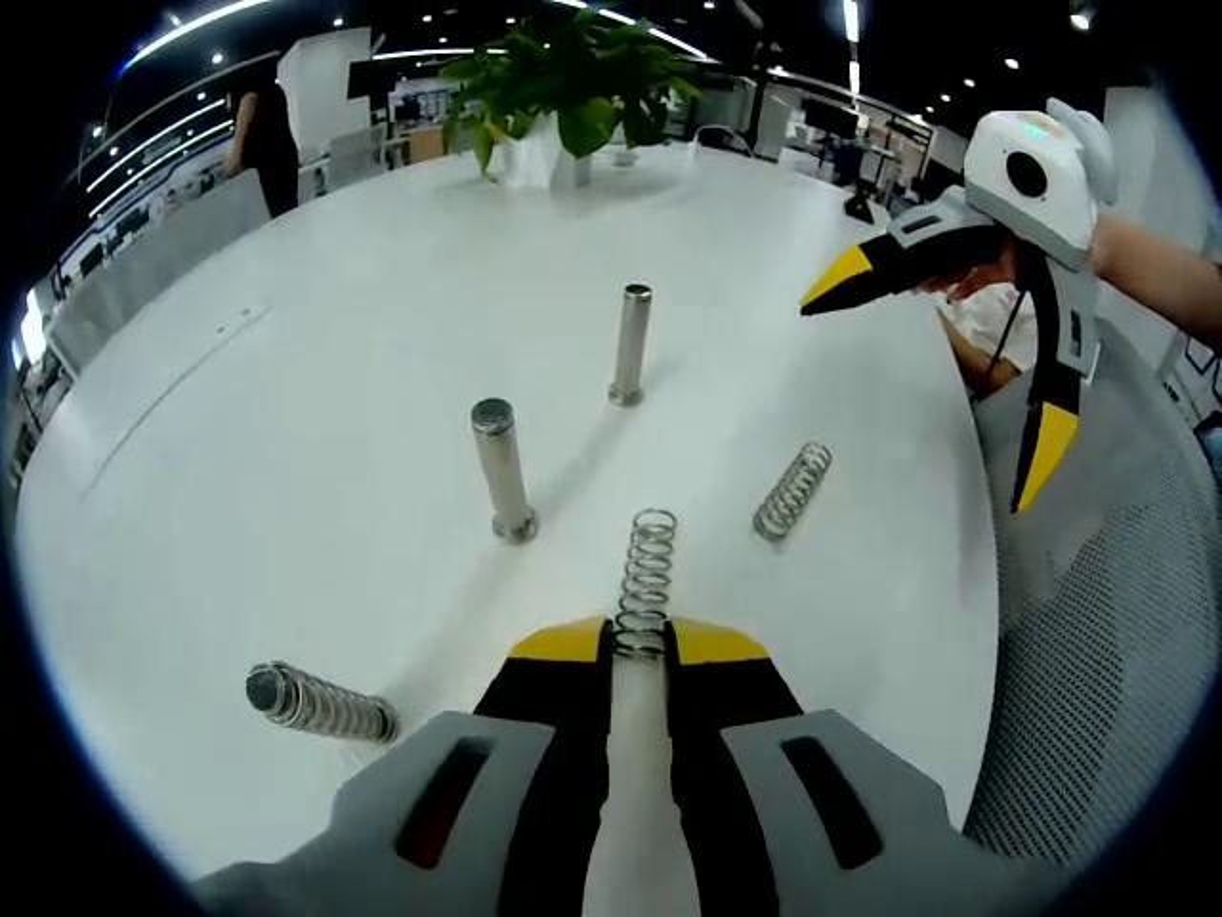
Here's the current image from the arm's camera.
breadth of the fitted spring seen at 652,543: 1.7 cm.
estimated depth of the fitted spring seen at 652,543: 14.9 cm.
